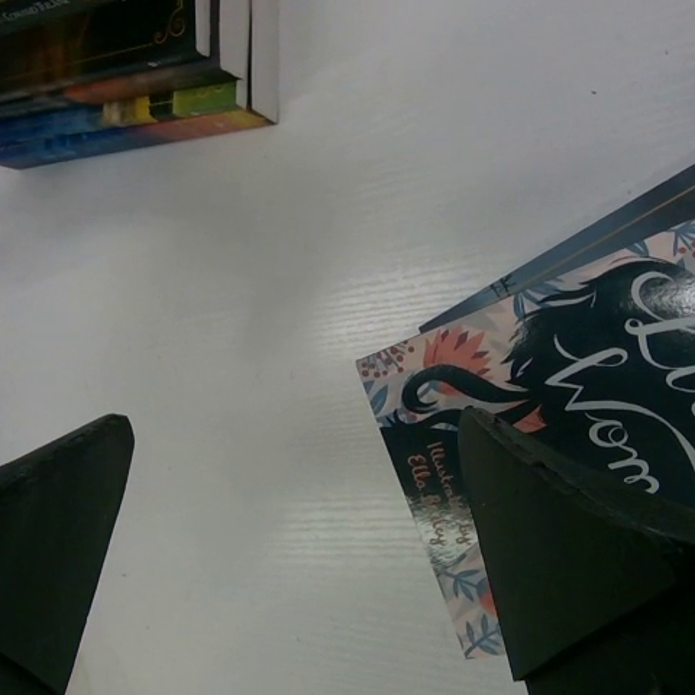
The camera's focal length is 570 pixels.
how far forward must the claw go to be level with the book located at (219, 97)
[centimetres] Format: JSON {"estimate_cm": 19.1}
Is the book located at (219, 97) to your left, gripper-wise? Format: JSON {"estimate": true}
